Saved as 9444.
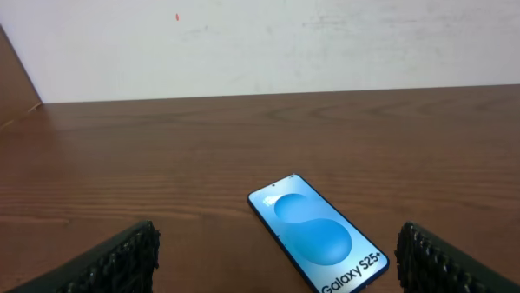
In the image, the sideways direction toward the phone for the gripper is right.
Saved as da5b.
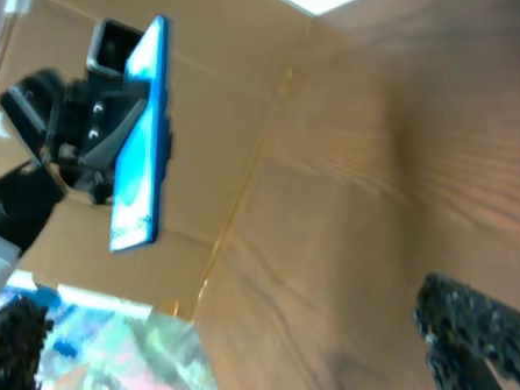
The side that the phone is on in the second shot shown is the left.
